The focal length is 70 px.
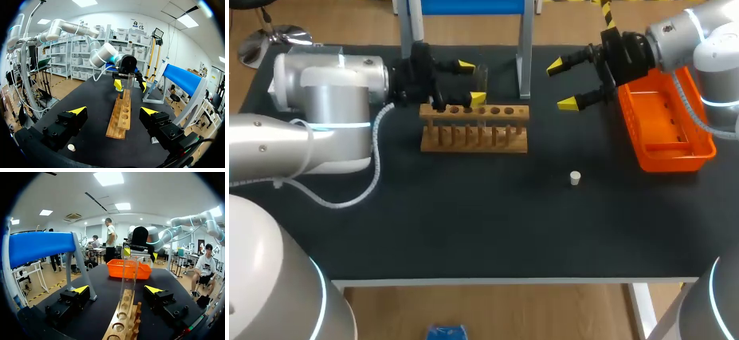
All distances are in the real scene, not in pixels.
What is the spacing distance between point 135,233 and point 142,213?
3.83 metres

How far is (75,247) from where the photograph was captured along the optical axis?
0.749 ft

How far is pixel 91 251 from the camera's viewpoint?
2.34 metres

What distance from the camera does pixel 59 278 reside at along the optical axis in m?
1.79

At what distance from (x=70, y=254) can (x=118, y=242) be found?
205.36 inches

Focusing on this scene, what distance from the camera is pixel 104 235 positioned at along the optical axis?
5434 mm

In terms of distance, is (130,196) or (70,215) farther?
(70,215)

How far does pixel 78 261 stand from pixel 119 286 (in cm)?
24.5

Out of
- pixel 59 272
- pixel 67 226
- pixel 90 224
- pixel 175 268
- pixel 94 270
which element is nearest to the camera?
pixel 94 270

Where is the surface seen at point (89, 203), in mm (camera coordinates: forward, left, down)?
(2203, 1040, -2209)

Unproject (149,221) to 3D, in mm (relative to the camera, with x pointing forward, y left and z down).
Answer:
(4146, -2244, -2527)

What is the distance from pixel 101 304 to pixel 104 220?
503.5 centimetres

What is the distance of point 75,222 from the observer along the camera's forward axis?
12.925 ft

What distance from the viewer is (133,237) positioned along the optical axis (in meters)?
0.30

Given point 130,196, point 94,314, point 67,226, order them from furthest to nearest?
point 67,226, point 130,196, point 94,314

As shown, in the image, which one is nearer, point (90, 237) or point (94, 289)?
point (94, 289)

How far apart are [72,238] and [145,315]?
37.0cm

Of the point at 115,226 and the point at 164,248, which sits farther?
the point at 115,226

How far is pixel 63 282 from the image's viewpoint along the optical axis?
1594mm

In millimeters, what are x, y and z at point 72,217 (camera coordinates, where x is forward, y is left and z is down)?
(3225, 2511, -2414)

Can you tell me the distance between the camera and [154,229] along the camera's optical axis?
39.5 centimetres

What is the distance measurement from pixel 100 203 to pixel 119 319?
10.743 ft

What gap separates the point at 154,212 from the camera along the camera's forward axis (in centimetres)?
278.1
